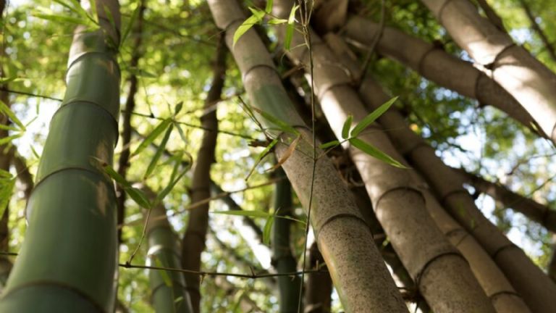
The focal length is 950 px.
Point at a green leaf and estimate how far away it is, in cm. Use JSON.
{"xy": [245, 214], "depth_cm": 190.0}
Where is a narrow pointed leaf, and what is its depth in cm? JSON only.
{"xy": [158, 152], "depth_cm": 199.1}
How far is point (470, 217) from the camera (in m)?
2.493
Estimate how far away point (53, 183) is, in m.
1.552
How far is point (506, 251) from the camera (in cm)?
235.4
